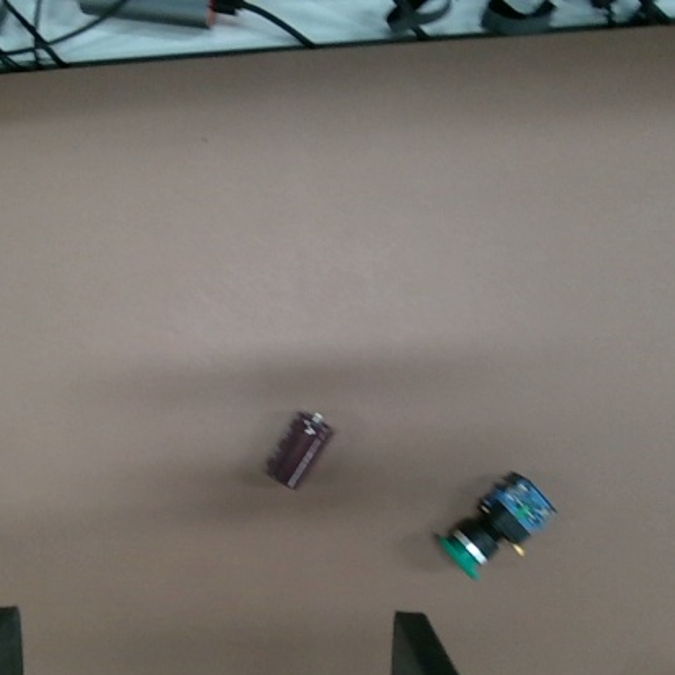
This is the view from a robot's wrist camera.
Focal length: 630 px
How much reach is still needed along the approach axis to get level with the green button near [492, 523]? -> The remaining forward travel before the fingers are even with the green button near [492, 523] is 280 mm.
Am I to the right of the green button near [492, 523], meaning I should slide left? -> no
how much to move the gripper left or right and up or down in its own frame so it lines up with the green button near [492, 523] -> Aligning the claw with the green button near [492, 523] in the gripper's frame takes 184 mm right and 66 mm down.
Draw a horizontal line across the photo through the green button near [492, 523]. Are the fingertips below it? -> Yes.
